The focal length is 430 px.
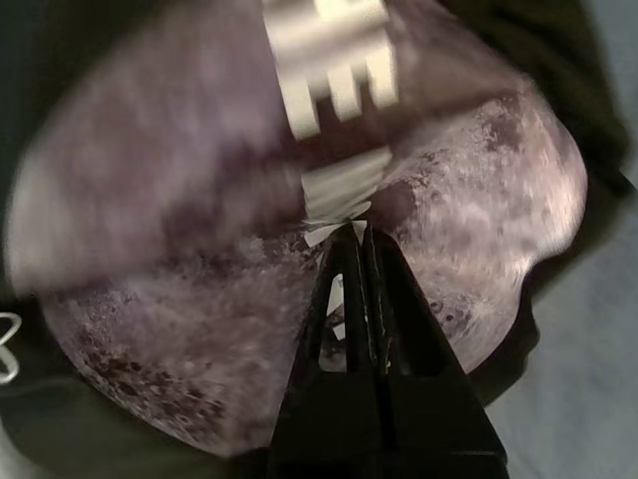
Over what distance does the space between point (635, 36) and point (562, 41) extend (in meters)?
0.019

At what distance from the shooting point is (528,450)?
17.9 cm

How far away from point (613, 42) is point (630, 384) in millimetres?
126

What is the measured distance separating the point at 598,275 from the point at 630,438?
0.289 feet

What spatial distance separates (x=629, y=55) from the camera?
0.112 m

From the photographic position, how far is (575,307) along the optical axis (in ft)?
0.478

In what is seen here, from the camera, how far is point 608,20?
10.8 cm

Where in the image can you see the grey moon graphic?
[161, 300]

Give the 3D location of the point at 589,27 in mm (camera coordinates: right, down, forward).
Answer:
(70, -55, 109)

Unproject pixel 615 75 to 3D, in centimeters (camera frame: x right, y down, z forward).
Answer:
(8.1, -4.4, 11.4)

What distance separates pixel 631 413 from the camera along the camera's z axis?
0.168 meters

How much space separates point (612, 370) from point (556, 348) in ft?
0.084

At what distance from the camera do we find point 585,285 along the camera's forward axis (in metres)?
0.141

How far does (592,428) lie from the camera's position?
6.77 inches

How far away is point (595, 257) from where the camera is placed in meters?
0.140
